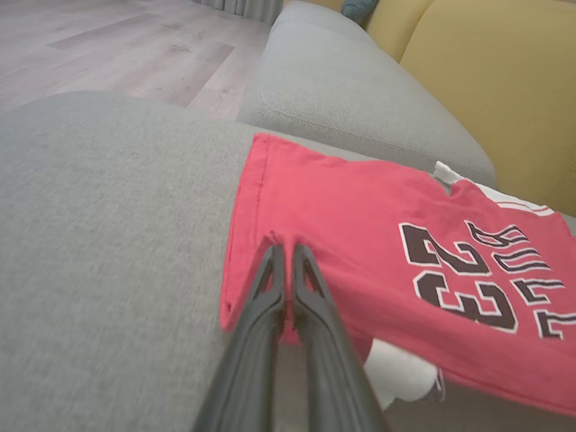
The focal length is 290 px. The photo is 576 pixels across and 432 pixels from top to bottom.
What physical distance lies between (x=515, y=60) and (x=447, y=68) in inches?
12.52

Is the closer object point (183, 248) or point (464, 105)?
point (183, 248)

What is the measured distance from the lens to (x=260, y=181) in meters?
0.262

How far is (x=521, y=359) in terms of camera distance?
17.5 cm

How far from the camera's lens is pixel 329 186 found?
284mm

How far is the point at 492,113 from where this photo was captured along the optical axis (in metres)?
0.741

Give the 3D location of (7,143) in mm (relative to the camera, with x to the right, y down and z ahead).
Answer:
(-234, -61, 238)

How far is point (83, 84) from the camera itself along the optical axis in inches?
43.89

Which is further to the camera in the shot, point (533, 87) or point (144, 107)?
point (533, 87)

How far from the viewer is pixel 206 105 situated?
4.194ft

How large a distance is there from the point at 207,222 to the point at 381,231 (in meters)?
0.143

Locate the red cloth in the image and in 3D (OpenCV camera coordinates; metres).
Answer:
(384,240), at (0.080, 0.020, 0.241)

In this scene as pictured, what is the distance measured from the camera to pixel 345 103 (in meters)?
0.591

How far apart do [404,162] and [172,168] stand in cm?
46.6

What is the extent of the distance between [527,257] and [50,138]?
1.470 feet

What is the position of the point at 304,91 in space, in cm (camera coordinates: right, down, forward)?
(3.4, -24.6, 58.7)

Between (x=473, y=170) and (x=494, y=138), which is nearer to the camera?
(x=473, y=170)

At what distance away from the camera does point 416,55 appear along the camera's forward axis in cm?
125.3
